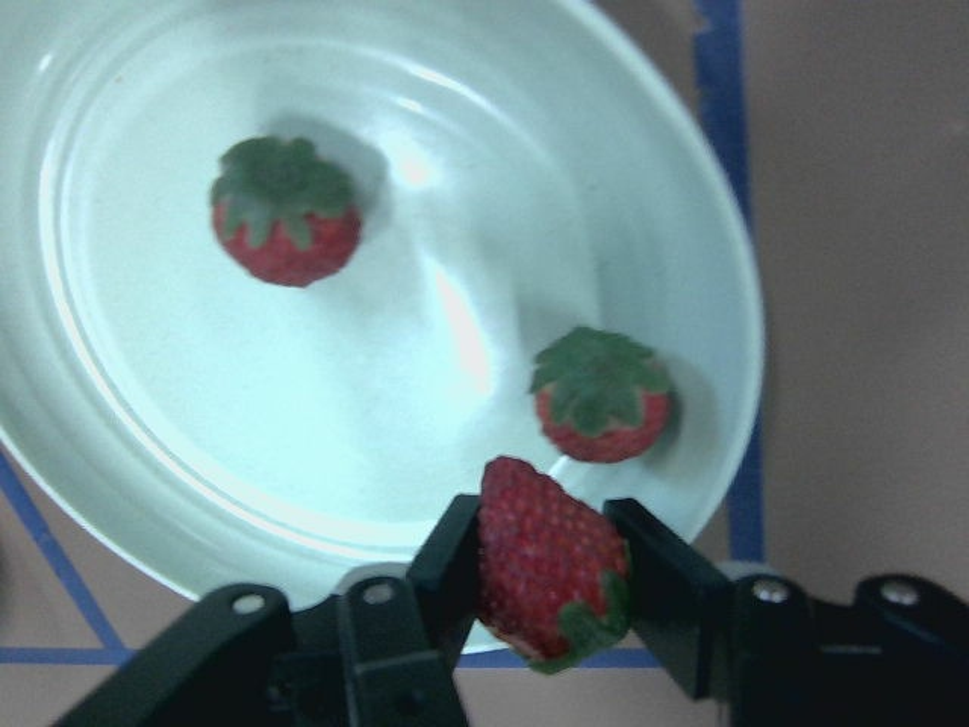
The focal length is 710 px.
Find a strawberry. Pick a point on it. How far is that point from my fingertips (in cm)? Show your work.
Where the fingertips would meet: pixel (547, 532), depth ≈ 15.9 cm
Strawberry: pixel (283, 211), depth ≈ 15.1 cm
Forward = object depth - fingertip depth = 15.1 - 15.9 = -0.8 cm
Right of the fingertips ≈ -5.7 cm
Down from the fingertips ≈ -7.0 cm
Distance = √(forward² + right² + down²) = √((-0.8)² + (-5.7)² + (-7.0)²) = 9.1 cm
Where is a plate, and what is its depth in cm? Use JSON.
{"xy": [236, 427], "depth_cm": 20.8}
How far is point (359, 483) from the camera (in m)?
0.21
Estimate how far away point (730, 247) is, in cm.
14.9
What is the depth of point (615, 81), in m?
0.14
